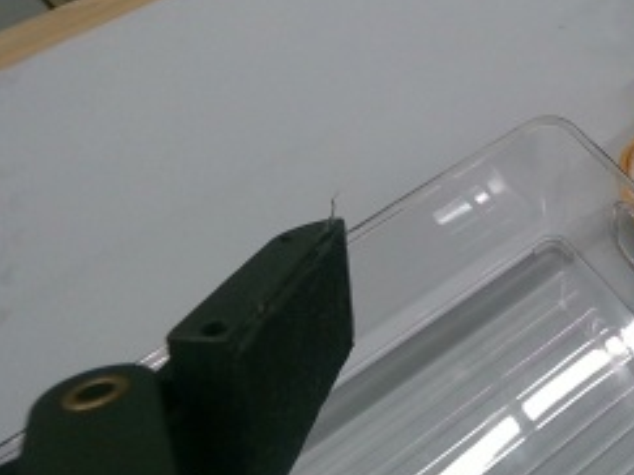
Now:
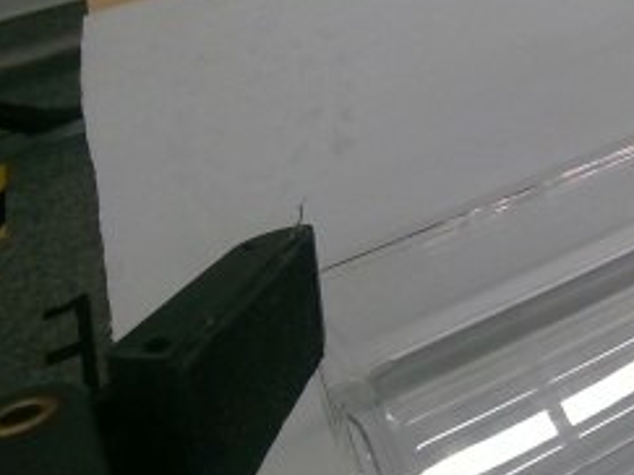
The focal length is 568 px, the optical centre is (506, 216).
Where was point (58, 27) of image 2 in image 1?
out of view
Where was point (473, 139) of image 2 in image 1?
[150, 285]
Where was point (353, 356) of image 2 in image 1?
out of view
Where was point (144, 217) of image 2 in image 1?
out of view
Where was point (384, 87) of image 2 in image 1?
[59, 231]
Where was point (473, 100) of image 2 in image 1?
[158, 231]
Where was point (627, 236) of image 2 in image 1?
hidden
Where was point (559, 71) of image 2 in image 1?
[261, 175]
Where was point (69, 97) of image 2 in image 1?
out of view
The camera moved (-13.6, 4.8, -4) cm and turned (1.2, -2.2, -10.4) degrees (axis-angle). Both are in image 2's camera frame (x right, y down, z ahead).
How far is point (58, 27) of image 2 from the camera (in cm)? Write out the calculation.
Match in image 1: out of view, so can't triangulate
Depth by eye ~ 120.6 cm
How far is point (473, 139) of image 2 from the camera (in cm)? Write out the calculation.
Match in image 1: (150, 285)
Lens distortion: small
Corrected for the turn = (150, 285) rotated by (-1.2, 2.2, 10.4) degrees = (172, 233)
Shift in x = 172 - 473 = -301 px
Pixels from centre = 172 - 506 = -334 px
Depth = (focal length * move right - pixels from centre * move ahead) / shift = (568 * (-13.6) - (-334) * (-4)) / (-301) = (-7724.8 - 1336) / (-301) = -9060.8 / (-301) = 30.1 cm
